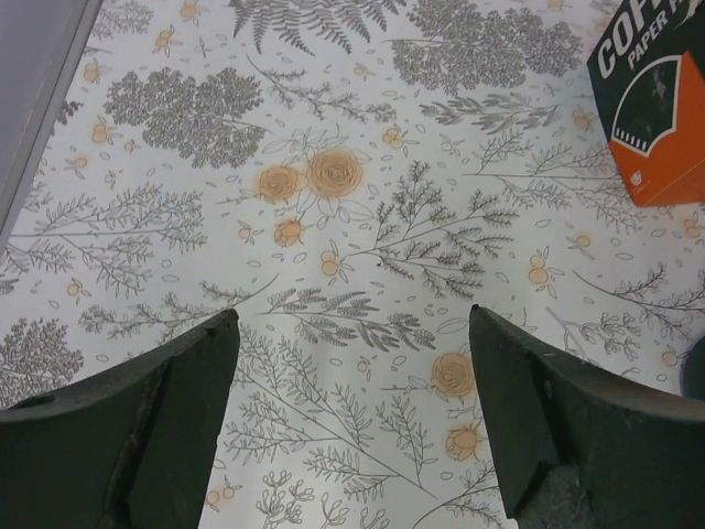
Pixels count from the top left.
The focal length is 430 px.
Q1. Need the left-right offset of the orange box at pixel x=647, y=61 wrt the fingertips. Answer in millimeters. Just the number. Positive means left.
A1. -184

Q2. fingertips to the orange box, forward component along the tool axis only, in millimeters? Just the number.
A2. 190

